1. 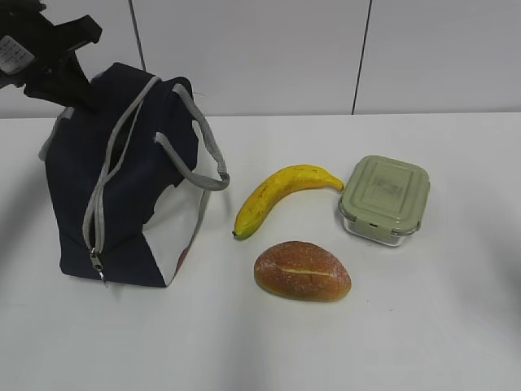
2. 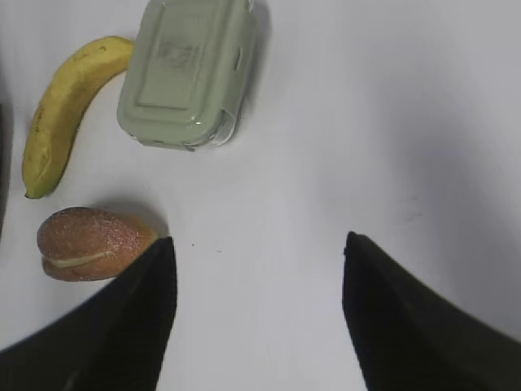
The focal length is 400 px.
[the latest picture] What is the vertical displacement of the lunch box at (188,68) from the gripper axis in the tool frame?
Move 0.023 metres up.
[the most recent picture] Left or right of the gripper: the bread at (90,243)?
Left, judging by the image.
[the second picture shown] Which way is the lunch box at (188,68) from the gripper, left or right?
That's left.
